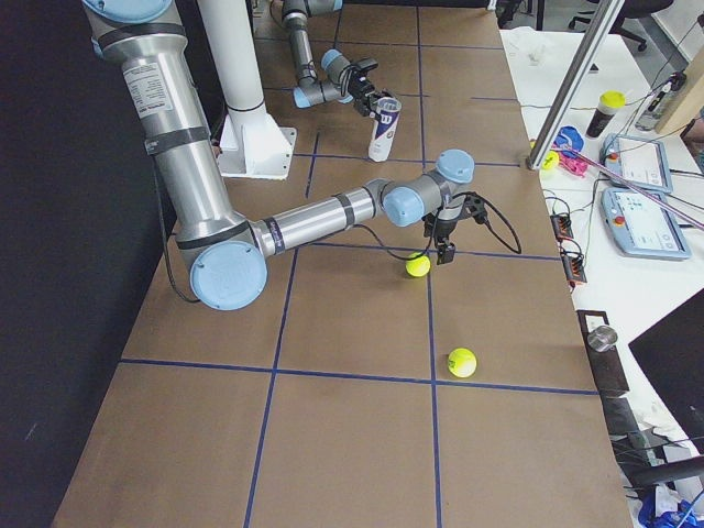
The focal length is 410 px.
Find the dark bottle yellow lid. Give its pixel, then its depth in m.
(611, 100), 1.560 m
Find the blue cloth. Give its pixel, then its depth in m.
(569, 140), 1.671 m
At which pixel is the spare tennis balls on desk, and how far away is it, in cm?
(550, 162), 155.3 cm
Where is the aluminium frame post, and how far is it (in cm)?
(603, 20), 102.3 cm
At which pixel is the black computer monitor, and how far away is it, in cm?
(671, 354), 88.6 cm
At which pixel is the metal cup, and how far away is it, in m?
(600, 339), 1.079 m
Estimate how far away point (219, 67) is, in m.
1.172
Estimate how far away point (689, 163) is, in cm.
162.2
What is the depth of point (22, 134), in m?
0.760
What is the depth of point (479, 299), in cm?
113.8
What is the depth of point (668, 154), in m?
1.614
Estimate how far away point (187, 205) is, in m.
0.612
